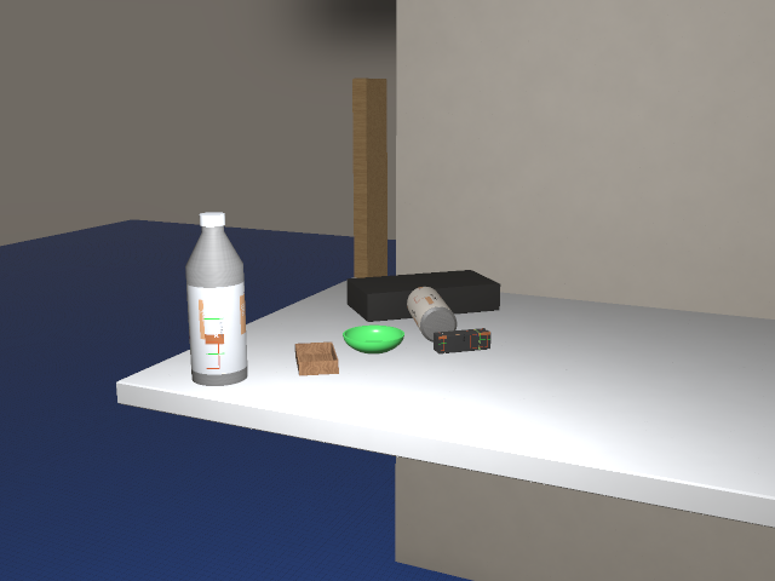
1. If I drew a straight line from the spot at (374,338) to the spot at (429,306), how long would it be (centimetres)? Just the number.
8.9
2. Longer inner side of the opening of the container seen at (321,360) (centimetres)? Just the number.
7.9
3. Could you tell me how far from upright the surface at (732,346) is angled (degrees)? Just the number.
90
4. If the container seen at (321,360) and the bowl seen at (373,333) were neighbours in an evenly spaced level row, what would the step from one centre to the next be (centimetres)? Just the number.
10.1
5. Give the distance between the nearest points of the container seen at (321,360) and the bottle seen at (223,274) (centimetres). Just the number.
6.3
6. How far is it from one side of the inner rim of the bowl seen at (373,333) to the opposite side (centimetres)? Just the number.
8.0
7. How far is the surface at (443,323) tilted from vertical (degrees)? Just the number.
0
